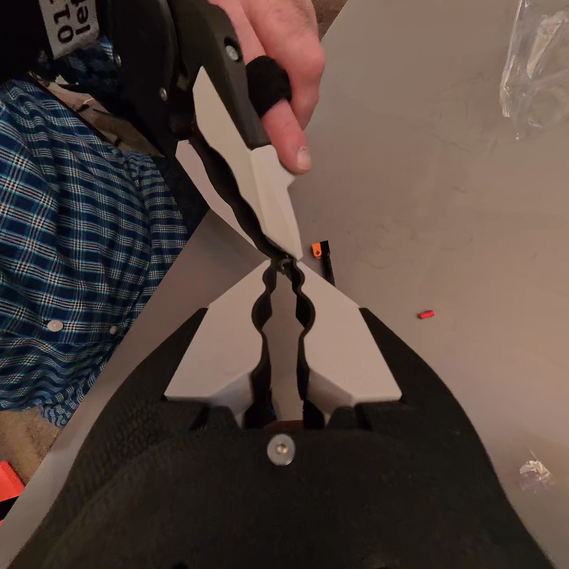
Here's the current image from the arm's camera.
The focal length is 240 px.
Distance of the spot at pixel (x=383, y=243) relative to the spot at pixel (x=252, y=239), in millimetres? Number only.
136
So how far away from us is the spot at pixel (x=237, y=377) in this picture, in millimetres? Number only.
68
What distance is there between the spot at pixel (x=301, y=205) and the spot at pixel (x=538, y=433), in millimetres? Number only.
261
whats closer to the camera the spot at pixel (x=383, y=243) or the spot at pixel (x=301, y=205)
spot at pixel (x=383, y=243)
Using depth, how far is the spot at pixel (x=564, y=461) from the spot at pixel (x=31, y=24), in millimetres? Number only.
364
depth from camera for the spot at pixel (x=252, y=239)
Measure in millimetres. Number only.
148
i need the depth for the spot at pixel (x=31, y=24)
Measure in millimetres. Number only.
100
What's the camera's distance to the spot at pixel (x=564, y=461), in millimetres? Number only.
152
